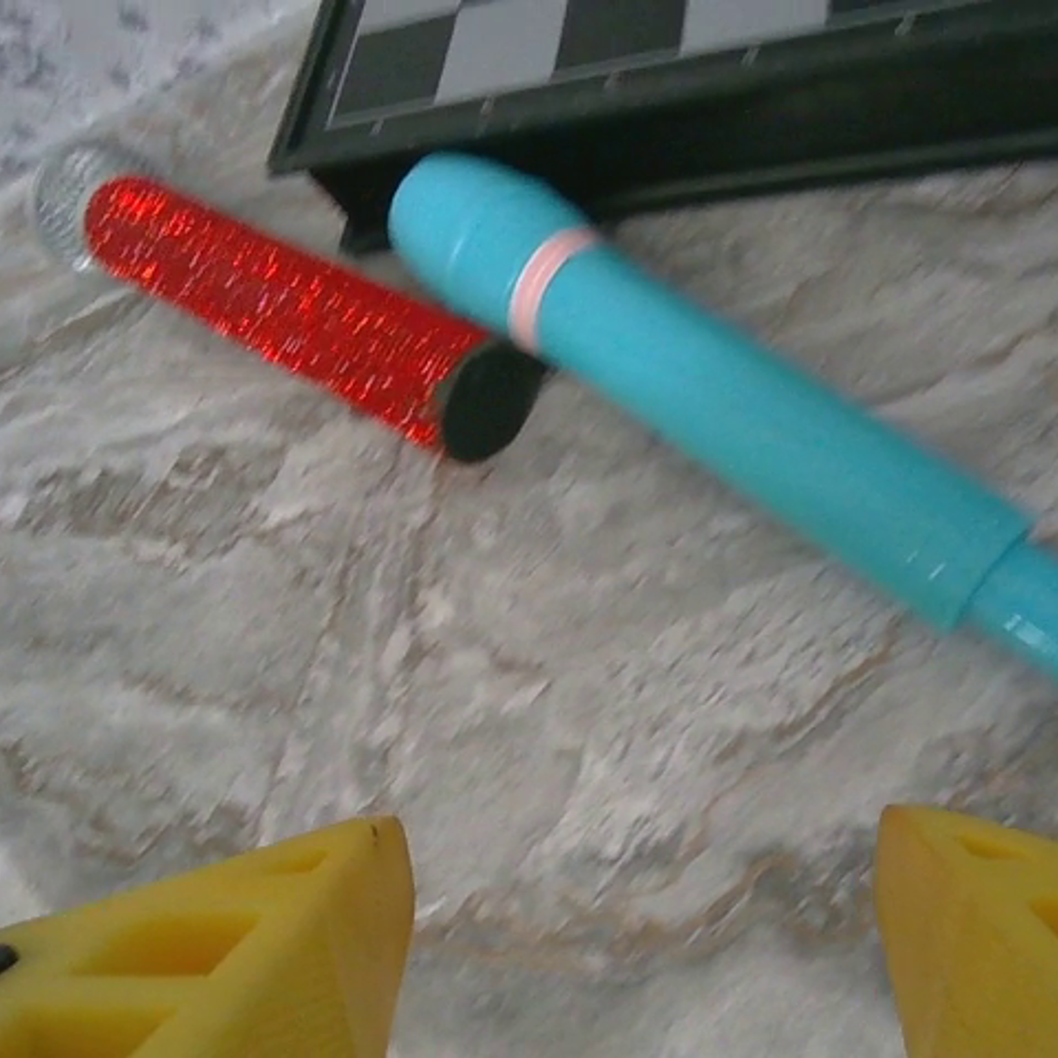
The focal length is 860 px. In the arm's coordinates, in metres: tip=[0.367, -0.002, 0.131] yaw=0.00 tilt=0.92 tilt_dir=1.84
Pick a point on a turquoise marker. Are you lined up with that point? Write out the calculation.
Turquoise marker: pixel (763, 430)
Going straight down, the gripper lands at: (812, 886)
Offset right in the image ~ 0.005 m, after correcting for the viewing angle (in raw pixels, the point is left of the landing spot)
Offset up in the image ~ 0.097 m
Image right, in the arm's axes = (cos(yaw), sin(yaw)) = (cos(0.00), sin(0.00)) = (1.000, 0.000)
Image up, in the arm's axes = (-sin(yaw), cos(yaw)) = (0.000, 1.000)
Move = offset right * image right + offset up * image up = 0.005 * (1.000, 0.000) + 0.097 * (0.000, 1.000) = (0.005, 0.097) m
Target = tip + move = (0.367, -0.002) + (0.005, 0.097) = (0.372, 0.095) m
Length of the move = sqrt(0.005**2 + 0.097**2) = 0.097 m
Lined up (within 0.02 m)? 0.097 >= 0.02, so no
